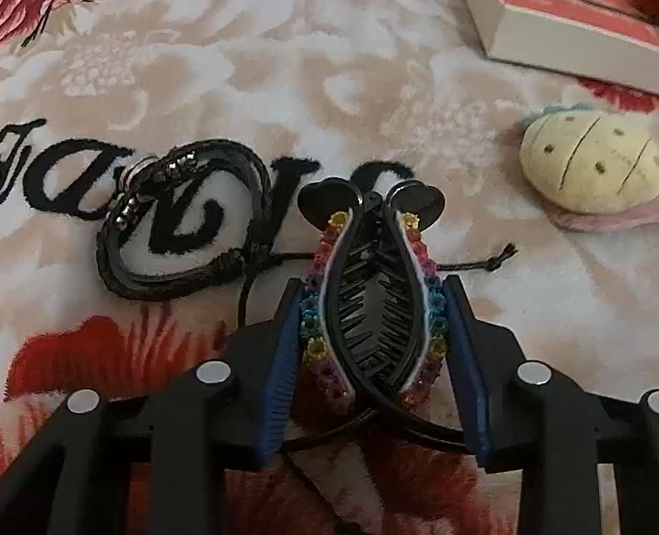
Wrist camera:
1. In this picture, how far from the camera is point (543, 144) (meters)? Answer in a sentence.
Along the camera's viewing axis, point (543, 144) is 0.149 meters out.
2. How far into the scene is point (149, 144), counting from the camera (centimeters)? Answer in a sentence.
The z-distance from the camera to point (149, 144) is 17.3 centimeters.
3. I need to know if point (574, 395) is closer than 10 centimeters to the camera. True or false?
True
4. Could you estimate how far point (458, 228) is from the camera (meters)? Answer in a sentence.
Point (458, 228) has a depth from the camera of 0.158 meters.
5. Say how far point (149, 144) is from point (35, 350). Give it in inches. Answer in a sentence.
The real-world distance between point (149, 144) and point (35, 350) is approximately 3.9 inches.
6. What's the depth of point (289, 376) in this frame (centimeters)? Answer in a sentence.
From the viewpoint of this photo, point (289, 376) is 9.5 centimeters away.
